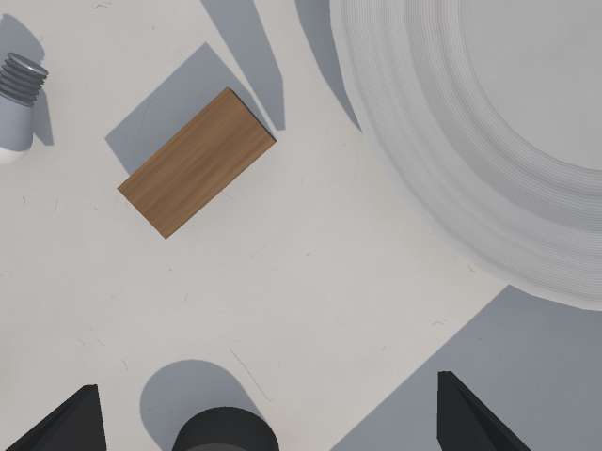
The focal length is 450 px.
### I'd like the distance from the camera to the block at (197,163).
About 0.139 metres.

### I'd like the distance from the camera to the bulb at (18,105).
About 0.136 metres.

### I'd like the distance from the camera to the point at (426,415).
About 0.175 metres.

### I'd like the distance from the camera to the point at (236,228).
About 0.159 metres.

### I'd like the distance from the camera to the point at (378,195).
About 0.158 metres.

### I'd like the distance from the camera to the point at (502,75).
About 0.146 metres.

